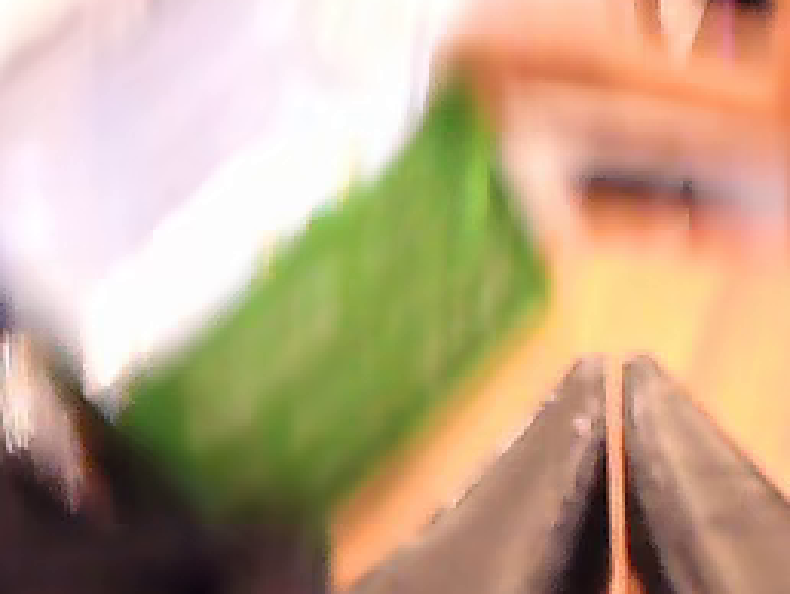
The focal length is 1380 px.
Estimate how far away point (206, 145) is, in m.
0.44
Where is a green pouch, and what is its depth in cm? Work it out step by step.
Position in the image: (347, 326)
Edge pixels: (186, 489), (510, 181)
Apparent span = √((510 − 186)² + (489 − 181)²) = 447 px
Real span ≈ 16.9 cm
Distance from the camera = focal length × real span ÷ apparent span = 1380 × 16.9 ÷ 447 = 52.2 cm
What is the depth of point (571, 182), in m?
0.62
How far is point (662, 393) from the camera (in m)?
0.12
